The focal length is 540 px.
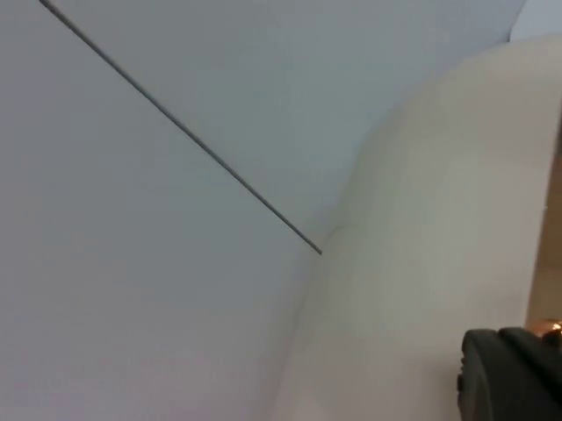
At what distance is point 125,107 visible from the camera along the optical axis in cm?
28.1

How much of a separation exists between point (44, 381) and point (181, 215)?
115 millimetres

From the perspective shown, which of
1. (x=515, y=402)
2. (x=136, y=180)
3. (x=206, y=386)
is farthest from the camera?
(x=206, y=386)

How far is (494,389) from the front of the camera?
0.092 metres

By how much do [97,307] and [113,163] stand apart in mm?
79

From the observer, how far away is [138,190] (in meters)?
0.298

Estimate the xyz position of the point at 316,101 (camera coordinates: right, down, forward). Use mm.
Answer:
(23, -84, 382)

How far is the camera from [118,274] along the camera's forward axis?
11.78 inches

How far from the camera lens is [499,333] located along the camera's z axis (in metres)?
0.115

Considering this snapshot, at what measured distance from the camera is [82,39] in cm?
25.8

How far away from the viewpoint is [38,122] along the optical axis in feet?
0.822

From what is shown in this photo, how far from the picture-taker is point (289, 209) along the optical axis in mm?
392

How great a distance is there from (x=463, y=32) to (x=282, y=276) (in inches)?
11.25

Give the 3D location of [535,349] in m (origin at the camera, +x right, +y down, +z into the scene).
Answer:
(0.048, 0.025, 0.104)

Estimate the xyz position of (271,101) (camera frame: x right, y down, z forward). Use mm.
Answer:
(-8, -78, 352)

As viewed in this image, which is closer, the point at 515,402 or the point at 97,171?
the point at 515,402

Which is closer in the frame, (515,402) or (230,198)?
(515,402)

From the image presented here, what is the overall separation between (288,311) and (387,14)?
0.239 meters

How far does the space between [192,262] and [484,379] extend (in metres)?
0.256

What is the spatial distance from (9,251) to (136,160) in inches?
3.08

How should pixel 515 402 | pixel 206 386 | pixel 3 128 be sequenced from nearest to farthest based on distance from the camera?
pixel 515 402 < pixel 3 128 < pixel 206 386

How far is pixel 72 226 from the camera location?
0.273 meters

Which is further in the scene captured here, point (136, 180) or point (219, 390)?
point (219, 390)
